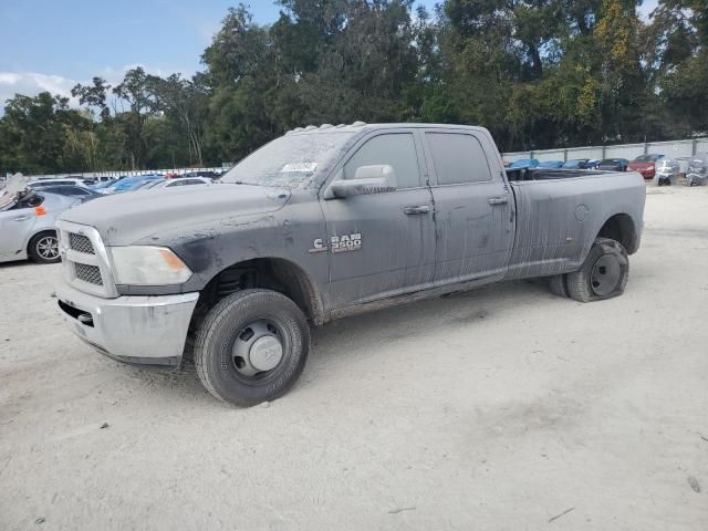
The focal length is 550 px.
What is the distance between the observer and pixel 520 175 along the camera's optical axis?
6.62 m

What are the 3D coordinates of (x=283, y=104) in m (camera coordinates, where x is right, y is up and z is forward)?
(-6.38, 14.62, 49.59)

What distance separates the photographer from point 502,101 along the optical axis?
40.7 m

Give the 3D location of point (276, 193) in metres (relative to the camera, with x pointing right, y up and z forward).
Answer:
(-0.55, 0.51, 3.85)

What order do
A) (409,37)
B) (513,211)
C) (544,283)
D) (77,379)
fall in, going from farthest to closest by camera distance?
(409,37)
(544,283)
(513,211)
(77,379)

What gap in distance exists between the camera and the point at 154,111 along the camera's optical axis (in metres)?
76.3

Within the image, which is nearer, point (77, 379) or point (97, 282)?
point (97, 282)

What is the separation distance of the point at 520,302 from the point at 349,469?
3620mm

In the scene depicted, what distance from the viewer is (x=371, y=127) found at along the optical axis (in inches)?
170

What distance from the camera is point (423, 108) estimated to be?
45250 millimetres

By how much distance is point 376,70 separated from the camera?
153 feet

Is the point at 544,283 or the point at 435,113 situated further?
the point at 435,113

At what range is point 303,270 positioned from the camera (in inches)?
149

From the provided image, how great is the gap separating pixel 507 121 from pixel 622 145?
8294mm

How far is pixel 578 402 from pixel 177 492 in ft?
8.27

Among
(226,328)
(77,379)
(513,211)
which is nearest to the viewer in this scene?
(226,328)

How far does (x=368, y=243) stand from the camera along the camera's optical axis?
160 inches

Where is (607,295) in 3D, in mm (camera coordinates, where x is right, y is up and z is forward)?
(2774, -332, 5965)

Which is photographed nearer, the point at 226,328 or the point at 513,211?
the point at 226,328

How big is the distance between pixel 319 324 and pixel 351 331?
1.16 metres

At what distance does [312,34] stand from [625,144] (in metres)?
29.1

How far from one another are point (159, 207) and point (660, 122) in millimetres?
44567

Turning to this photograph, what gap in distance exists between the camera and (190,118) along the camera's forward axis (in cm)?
7306
